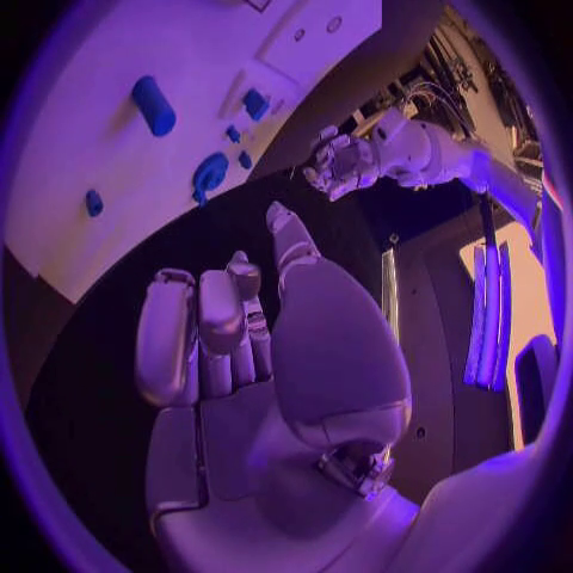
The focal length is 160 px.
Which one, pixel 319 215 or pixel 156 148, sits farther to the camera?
pixel 319 215

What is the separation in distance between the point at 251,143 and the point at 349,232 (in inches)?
59.22

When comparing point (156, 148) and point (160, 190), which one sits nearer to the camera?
point (156, 148)

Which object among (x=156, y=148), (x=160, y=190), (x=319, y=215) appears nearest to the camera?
(x=156, y=148)

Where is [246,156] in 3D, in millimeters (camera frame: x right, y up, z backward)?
(-65, 186, -248)

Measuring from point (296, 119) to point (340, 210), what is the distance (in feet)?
4.709

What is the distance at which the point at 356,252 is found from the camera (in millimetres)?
1511

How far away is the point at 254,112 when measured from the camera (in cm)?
12.4

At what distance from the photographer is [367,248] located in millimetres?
1774

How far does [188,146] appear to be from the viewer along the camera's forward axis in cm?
13.3

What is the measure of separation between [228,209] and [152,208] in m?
0.599

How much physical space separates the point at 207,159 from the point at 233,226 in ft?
1.780

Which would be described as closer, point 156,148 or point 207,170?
point 156,148

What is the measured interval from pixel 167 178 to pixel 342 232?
4.817ft

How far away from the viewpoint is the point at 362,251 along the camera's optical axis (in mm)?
1637

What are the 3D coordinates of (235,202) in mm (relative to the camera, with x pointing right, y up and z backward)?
(-236, 338, -744)

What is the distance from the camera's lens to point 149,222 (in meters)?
0.171

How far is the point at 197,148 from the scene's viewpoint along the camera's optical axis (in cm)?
15.0

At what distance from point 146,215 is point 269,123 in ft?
0.730

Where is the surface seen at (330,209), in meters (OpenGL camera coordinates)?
(0.437, 0.568, -1.377)

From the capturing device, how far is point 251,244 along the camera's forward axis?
745mm

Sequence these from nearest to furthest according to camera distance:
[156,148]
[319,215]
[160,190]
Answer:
[156,148], [160,190], [319,215]

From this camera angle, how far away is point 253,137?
0.228 meters
